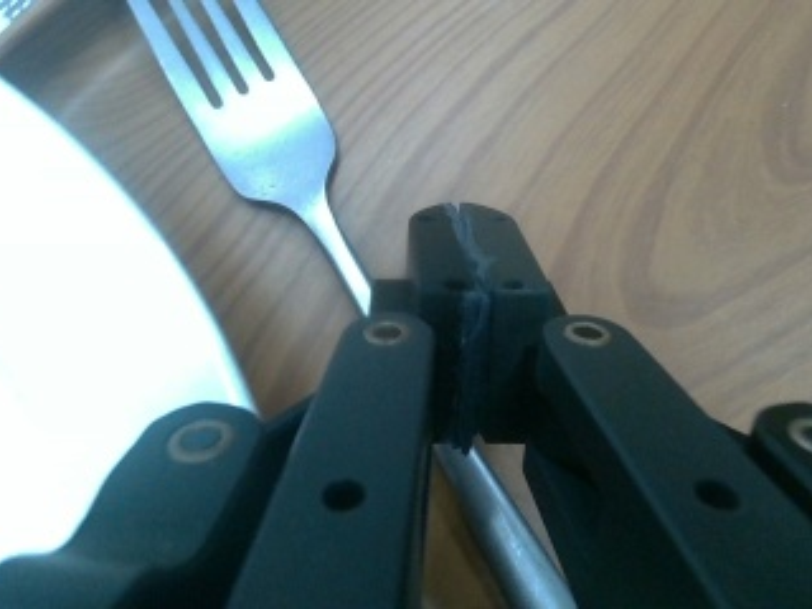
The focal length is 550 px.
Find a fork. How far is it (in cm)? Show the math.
Location: (244, 95)
Edges: (224, 171), (322, 112)
Size in pixels = √((322 - 224)² + (171 - 112)²) = 114 px
True size ≈ 2.2 cm
Distance = focal length · true size / size in pixels = 550 · 2.2 / 114 = 10.6 cm
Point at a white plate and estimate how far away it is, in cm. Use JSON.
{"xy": [49, 338], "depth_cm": 7.9}
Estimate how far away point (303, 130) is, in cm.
10.8
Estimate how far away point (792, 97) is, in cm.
11.8
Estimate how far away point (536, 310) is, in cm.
8.3
